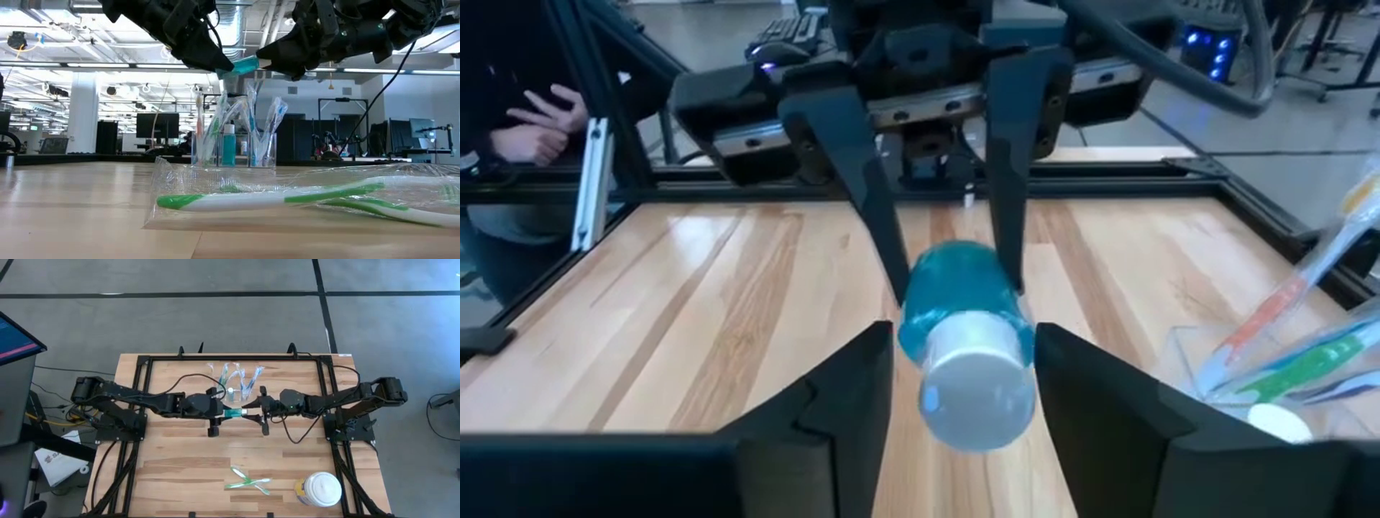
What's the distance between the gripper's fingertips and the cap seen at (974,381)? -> 0.024 meters.
